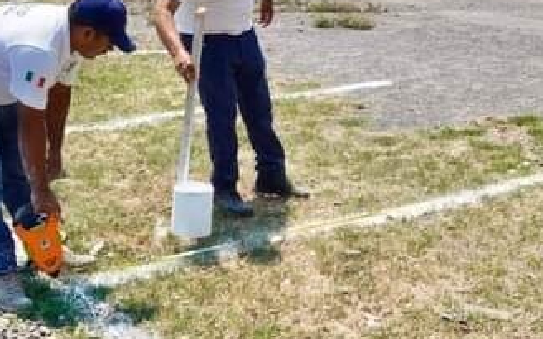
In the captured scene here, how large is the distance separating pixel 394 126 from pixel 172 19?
2.31 m

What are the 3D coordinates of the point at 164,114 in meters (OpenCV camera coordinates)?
(-0.73, -0.38, 7.21)

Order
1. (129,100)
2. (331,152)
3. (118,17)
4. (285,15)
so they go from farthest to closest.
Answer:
(285,15), (129,100), (331,152), (118,17)

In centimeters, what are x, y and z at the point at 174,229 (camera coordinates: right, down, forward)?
(-45, 27, 487)

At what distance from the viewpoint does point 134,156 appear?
6243 mm

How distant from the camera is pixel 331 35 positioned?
1028 centimetres

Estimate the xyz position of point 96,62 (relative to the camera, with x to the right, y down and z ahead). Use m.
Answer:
(-1.51, -0.94, 9.10)

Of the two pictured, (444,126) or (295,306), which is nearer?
(295,306)

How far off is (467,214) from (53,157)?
2013 millimetres

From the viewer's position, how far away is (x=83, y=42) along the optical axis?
4114mm

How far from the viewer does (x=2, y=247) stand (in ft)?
14.1

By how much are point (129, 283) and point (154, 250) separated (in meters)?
0.39

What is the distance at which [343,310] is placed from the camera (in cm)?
417

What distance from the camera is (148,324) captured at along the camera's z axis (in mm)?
4096

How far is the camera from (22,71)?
13.1 ft

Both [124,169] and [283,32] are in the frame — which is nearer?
[124,169]

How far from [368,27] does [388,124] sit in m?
4.00

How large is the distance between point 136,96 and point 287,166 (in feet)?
6.88

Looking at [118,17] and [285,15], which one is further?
[285,15]

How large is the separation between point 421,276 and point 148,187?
184 cm

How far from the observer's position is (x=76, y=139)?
660 cm

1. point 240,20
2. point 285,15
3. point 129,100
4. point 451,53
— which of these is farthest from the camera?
point 285,15

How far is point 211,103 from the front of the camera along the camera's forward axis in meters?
5.20
